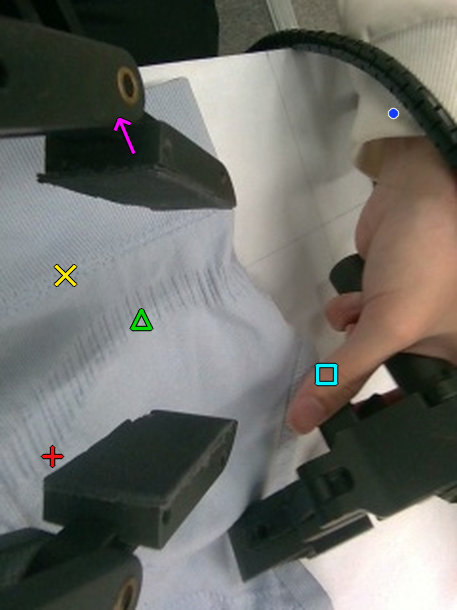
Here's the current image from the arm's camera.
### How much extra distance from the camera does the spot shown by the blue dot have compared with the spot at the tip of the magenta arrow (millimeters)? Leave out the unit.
133

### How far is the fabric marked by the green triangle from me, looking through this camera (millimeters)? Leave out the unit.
190

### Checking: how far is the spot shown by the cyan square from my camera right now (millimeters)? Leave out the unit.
188

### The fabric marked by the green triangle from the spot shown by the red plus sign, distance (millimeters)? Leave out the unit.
65

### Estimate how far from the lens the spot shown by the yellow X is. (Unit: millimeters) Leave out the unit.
170

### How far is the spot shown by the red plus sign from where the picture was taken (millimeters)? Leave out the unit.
169

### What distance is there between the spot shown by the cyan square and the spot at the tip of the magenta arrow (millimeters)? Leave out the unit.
153

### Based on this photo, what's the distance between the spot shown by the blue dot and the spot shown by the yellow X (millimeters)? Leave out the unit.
170

